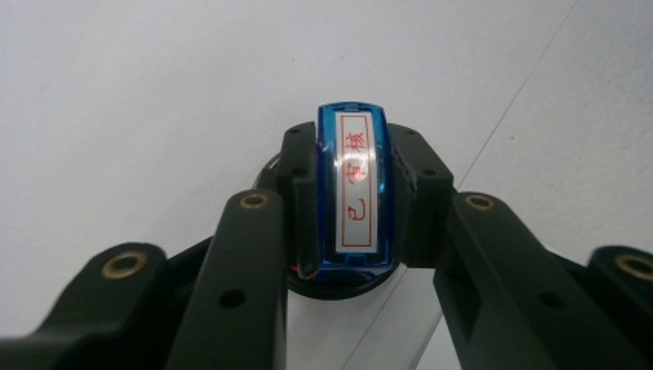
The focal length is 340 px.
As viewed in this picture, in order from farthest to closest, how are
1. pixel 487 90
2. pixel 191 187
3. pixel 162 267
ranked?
1. pixel 487 90
2. pixel 191 187
3. pixel 162 267

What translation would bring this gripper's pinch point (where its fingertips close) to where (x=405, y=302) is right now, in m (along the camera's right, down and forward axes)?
(0.028, 0.054, 0.031)

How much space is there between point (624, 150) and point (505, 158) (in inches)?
2.53

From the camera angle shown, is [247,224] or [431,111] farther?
[431,111]

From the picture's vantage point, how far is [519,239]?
2.59 inches

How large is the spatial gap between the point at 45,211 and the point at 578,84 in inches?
10.62

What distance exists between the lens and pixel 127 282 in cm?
5.6

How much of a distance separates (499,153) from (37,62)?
0.772 ft

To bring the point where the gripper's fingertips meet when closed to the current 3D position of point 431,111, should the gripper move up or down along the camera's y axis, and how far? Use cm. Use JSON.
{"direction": "up", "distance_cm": 3.3}

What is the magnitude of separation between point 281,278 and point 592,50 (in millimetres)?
226

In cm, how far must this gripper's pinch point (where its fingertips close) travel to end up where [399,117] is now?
7.4

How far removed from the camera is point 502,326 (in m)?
0.055

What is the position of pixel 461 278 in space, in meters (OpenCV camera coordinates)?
(0.030, 0.021, 0.075)

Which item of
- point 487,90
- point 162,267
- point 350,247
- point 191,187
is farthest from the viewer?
point 487,90

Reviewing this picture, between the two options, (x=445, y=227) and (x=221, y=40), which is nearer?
(x=445, y=227)

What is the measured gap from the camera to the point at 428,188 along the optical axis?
0.261 ft

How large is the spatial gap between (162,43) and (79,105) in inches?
2.00

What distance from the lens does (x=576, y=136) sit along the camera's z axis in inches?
6.70

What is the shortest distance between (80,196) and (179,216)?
1.76 inches

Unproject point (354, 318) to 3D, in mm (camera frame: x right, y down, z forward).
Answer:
(12, 54, 136)

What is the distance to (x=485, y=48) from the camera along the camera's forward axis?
0.607 feet

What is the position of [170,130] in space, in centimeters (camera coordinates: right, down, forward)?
(-7.4, -2.6, 15.9)

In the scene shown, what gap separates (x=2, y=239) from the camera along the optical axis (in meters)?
0.138

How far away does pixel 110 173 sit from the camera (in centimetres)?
15.0

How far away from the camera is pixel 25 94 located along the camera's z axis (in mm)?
161

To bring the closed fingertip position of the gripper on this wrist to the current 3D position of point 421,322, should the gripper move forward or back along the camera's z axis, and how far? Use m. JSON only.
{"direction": "forward", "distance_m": 0.029}

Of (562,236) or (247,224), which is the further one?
(562,236)
